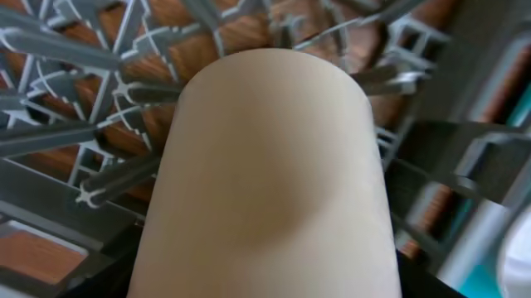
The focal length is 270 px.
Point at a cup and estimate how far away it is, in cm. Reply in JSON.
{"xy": [265, 165], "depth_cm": 6.1}
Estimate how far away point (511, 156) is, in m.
0.112
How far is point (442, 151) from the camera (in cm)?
14.4
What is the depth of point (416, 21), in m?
0.174
